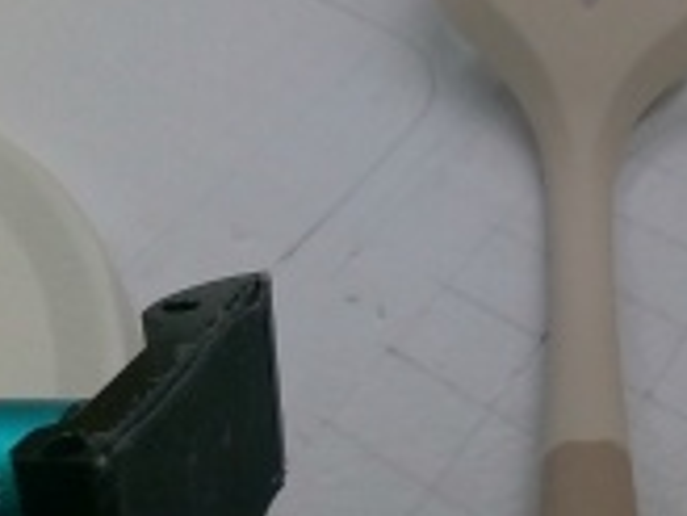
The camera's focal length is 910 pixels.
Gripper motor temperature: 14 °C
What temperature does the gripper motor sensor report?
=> 14 °C
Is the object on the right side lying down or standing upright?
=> It is lying down on the surface.
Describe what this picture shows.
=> A beige kitchen utensil lies on a white surface marked with faint lines, with part of a pale round dish at the left and a black gripper part with a teal piece at the lower left.
What's the z-distance of the spatula at (580, 203) from the camera, in meters?
=> about 0.192 meters
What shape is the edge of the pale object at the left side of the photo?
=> Curved, like part of a circle
